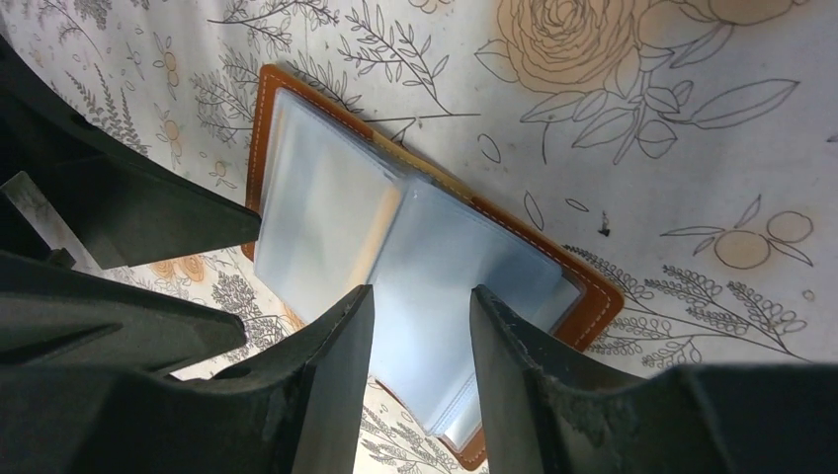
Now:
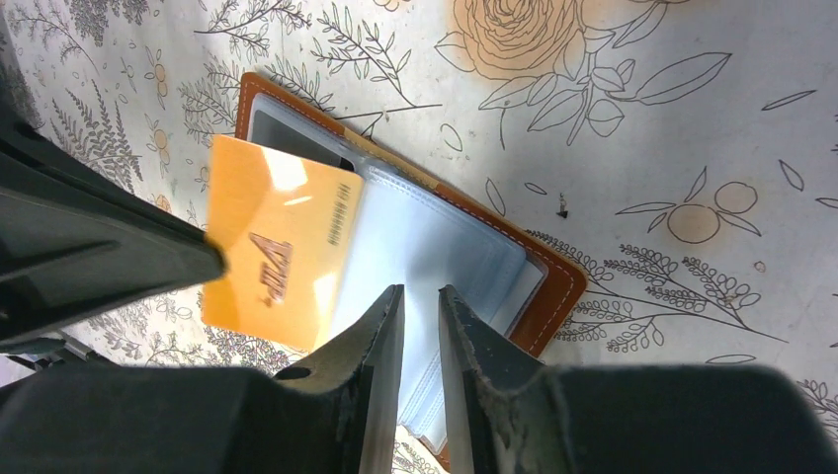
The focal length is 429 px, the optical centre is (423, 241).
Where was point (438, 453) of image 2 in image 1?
[459, 452]
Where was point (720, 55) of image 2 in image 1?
[787, 83]
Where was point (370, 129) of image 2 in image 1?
[401, 135]
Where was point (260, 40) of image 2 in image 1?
[281, 35]
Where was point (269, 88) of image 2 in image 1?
[291, 83]
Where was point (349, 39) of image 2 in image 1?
[380, 40]
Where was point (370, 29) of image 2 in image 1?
[403, 30]
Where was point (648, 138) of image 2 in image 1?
[701, 163]
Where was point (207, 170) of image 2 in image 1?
[222, 164]
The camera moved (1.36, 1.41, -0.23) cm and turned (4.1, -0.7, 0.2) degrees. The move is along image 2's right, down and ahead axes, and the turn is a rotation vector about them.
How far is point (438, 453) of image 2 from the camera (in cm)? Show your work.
Match in image 1: (459, 452)
Lens distortion: small
With the camera's turn undone = (459, 452) rotated by (-4.1, 0.7, -0.2) degrees = (467, 492)
Parallax in y = 492 - 453 = 39 px
Pixels from centre = 492 - 241 = 251 px
Depth = (focal length · move down - pixels from centre · move ahead) / parallax = (429 · 1.41 - 251 · (-0.23)) / 39 = (604.89 - (-57.73)) / 39 = 662.62 / 39 = 17.0 cm
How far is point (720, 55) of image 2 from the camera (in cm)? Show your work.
Match in image 1: (787, 83)
Lens distortion: small
With the camera's turn undone = (787, 83) rotated by (-4.1, 0.7, -0.2) degrees = (787, 114)
Parallax in x = 787 - 720 = 67 px
Pixels from centre = 787 - 423 = 364 px
Depth = (focal length · move right - pixels from centre · move ahead) / parallax = (429 · 1.36 - 364 · (-0.23)) / 67 = (583.44 - (-83.72)) / 67 = 667.16 / 67 = 10.0 cm
